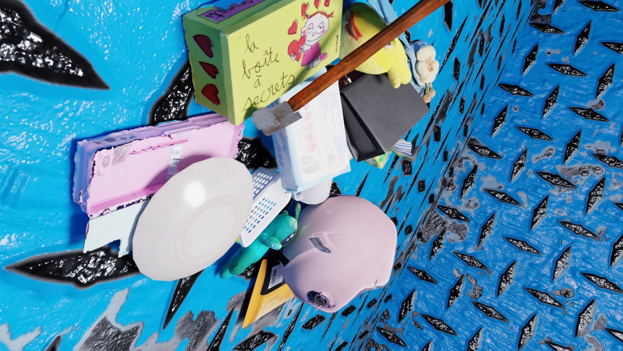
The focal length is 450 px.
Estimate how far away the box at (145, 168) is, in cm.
54.8
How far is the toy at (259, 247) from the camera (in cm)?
80.3
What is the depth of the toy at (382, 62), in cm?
78.3
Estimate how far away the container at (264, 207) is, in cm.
73.5
